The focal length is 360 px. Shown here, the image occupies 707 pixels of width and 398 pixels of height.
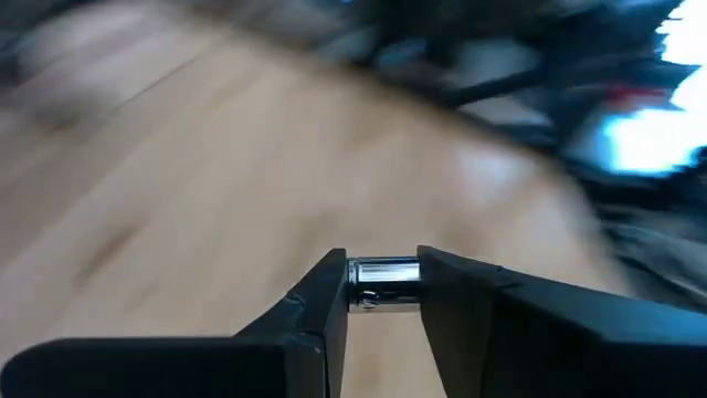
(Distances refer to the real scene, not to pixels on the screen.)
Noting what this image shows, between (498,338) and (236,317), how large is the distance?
0.21 m

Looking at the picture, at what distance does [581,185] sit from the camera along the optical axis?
0.64 metres

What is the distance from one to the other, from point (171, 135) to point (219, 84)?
0.12 m

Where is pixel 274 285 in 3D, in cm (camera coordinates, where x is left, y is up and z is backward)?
(6.1, -6.2, -26.7)

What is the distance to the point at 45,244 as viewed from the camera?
227 mm

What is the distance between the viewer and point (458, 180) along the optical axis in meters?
0.48

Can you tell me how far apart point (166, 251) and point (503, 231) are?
1.181 ft

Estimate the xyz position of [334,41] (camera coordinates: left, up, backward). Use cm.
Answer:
(3.8, 27.8, -61.7)

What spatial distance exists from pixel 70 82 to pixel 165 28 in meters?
0.19

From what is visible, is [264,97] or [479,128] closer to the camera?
[264,97]

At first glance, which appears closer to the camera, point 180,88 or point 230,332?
point 230,332

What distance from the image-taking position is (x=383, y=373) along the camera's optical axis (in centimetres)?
24.9

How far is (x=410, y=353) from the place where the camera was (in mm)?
268

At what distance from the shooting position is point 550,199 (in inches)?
21.46

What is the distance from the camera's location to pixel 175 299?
23.3cm

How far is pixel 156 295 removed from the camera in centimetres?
23.0

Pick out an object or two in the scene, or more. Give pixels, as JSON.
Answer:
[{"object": "cylinder", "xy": [356, 284]}]

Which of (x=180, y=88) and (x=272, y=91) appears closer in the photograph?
(x=180, y=88)
